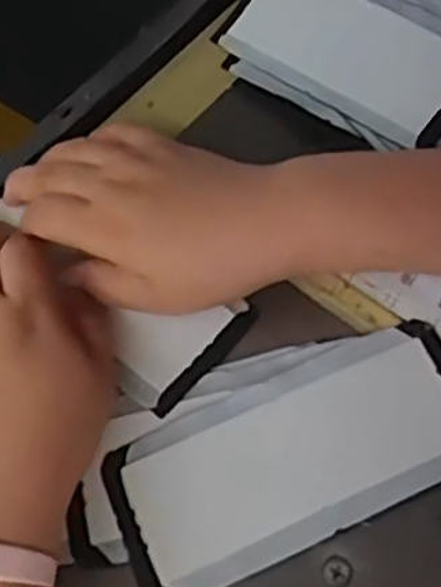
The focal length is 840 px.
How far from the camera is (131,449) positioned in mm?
380

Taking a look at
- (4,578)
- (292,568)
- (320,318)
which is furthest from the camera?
(320,318)

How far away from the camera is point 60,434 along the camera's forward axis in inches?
13.42

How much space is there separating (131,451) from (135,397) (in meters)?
0.02

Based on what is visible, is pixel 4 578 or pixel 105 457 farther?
pixel 105 457

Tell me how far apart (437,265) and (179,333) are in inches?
4.85

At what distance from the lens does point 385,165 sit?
1.213 feet

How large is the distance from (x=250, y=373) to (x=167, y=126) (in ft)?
0.52

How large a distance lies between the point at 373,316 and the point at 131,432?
0.13 metres

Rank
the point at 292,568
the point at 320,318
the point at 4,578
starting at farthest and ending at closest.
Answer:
the point at 320,318
the point at 292,568
the point at 4,578

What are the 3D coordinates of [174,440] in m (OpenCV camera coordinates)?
(-0.021, 0.064, 0.378)

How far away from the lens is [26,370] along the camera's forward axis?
349 mm

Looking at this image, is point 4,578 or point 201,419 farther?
point 201,419

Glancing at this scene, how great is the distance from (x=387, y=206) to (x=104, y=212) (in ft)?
0.42

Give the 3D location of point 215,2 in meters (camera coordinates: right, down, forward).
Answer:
(-0.003, -0.173, 0.486)

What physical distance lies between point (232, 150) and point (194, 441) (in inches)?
7.65

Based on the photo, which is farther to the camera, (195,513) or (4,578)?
(195,513)

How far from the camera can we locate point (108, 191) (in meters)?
0.39

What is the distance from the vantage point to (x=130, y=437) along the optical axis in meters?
0.38

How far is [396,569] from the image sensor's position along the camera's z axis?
1.168 ft

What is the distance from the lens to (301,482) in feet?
1.20

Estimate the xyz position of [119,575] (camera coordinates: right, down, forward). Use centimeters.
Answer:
(-4.2, 11.6, 35.9)

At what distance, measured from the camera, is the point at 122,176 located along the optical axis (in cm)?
39.1
